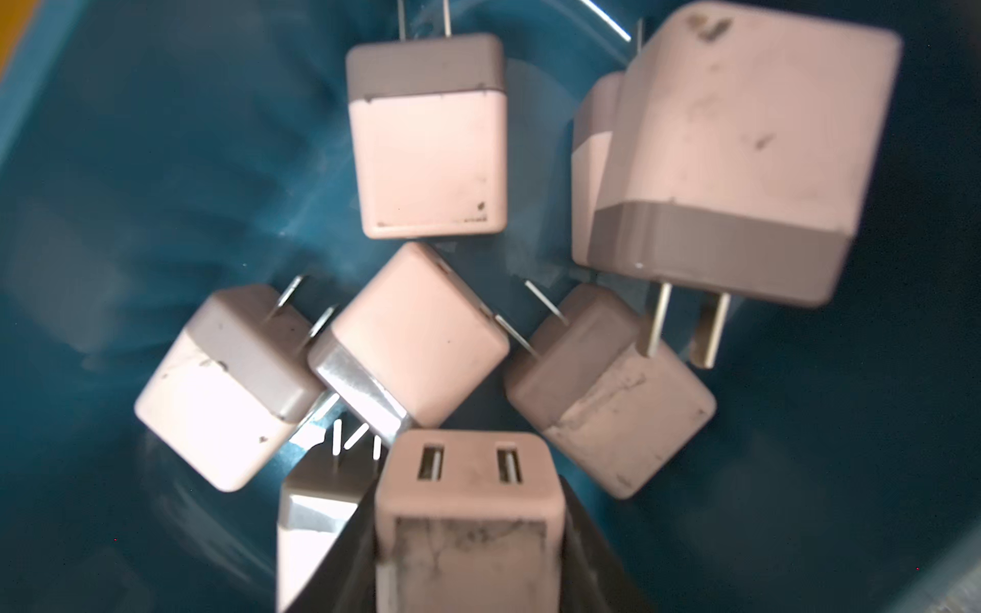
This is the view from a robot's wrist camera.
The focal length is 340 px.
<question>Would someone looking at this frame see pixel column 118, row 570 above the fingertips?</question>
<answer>No.</answer>
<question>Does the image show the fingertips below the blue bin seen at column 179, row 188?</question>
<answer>Yes.</answer>
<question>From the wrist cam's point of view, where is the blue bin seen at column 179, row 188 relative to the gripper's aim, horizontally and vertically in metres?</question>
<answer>Move 0.077 metres to the left and 0.073 metres up to align with the blue bin.</answer>
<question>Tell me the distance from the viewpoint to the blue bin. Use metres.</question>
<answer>Its depth is about 0.088 metres.</answer>
